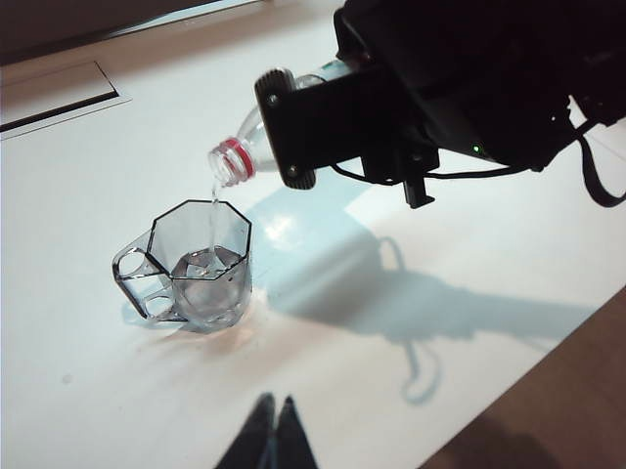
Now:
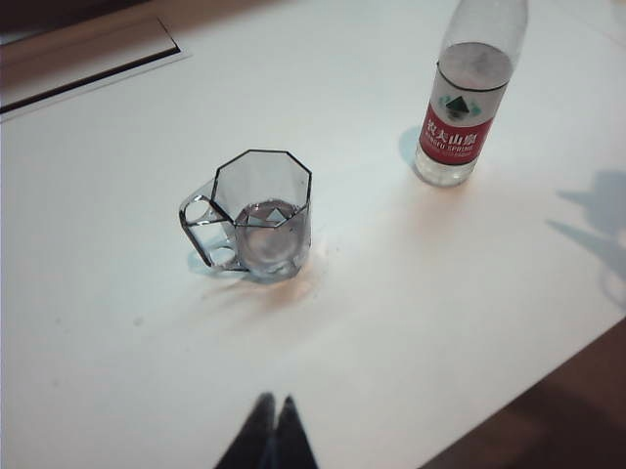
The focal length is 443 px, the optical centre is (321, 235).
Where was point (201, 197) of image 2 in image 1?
[136, 250]
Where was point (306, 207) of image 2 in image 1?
[247, 256]
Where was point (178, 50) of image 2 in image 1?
[116, 94]
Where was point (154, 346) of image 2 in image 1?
[84, 405]
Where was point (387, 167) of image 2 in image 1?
[327, 212]
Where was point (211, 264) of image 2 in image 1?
[147, 315]
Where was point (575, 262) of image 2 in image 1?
[501, 301]
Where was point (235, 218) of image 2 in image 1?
[172, 269]
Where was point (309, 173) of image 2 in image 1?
[249, 223]
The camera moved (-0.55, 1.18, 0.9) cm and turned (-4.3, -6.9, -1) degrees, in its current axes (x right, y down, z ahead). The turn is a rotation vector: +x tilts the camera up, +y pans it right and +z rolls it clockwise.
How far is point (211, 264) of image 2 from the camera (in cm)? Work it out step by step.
In image 1: (147, 315)
Lens distortion: small
With the camera's turn undone = (147, 315) rotated by (4.3, 6.9, 1) degrees = (206, 276)
Shift in y = 276 - 264 = 12 px
Pixels from centre = 276 - 235 = 41 px
Depth = (focal length · move down - pixels from centre · move ahead) / shift = (443 · 1.18 - 41 · 0.9) / 12 = (522.74 - 36.9) / 12 = 485.84 / 12 = 40.5 cm
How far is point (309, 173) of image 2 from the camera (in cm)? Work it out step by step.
In image 1: (249, 223)
Lens distortion: small
With the camera's turn undone = (249, 223) rotated by (4.3, 6.9, 1) degrees = (303, 189)
Shift in y = 189 - 173 = 16 px
Pixels from centre = 189 - 235 = -46 px
Depth = (focal length · move down - pixels from centre · move ahead) / shift = (443 · 1.18 - (-46) · 0.9) / 16 = (522.74 - (-41.4)) / 16 = 564.14 / 16 = 35.3 cm
